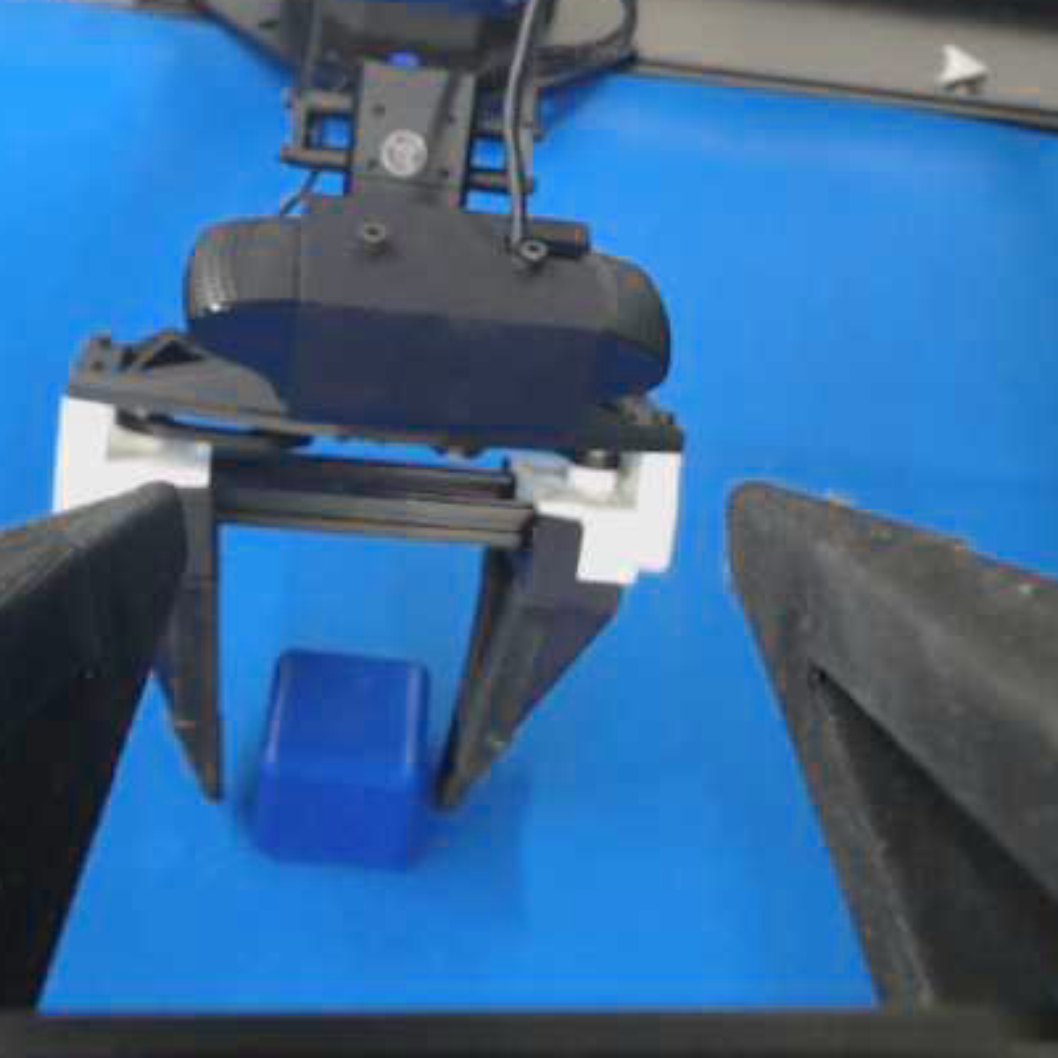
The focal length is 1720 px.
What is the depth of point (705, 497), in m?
0.571
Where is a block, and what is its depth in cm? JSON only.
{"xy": [341, 758], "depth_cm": 42.0}
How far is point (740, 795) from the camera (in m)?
0.481
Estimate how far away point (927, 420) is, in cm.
61.7
